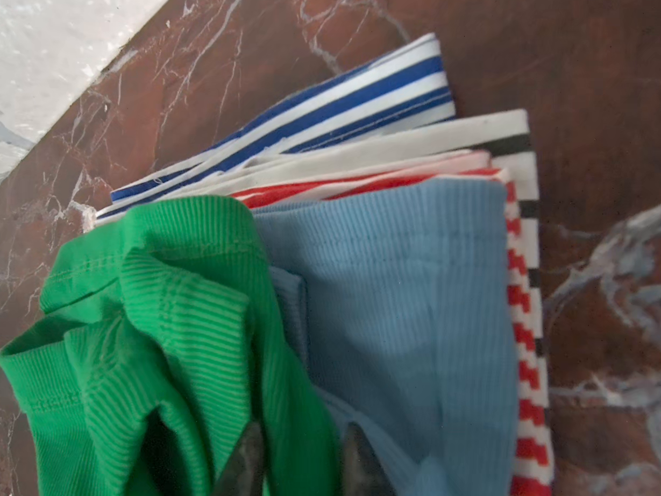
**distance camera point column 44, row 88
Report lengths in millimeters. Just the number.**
297

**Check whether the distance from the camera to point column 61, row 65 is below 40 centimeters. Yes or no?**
yes

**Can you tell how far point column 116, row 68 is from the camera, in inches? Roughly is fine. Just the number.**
10

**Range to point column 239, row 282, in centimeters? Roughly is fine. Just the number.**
10

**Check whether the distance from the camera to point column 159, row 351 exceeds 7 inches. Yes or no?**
no

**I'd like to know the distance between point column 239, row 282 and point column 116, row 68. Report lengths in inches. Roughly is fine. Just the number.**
9

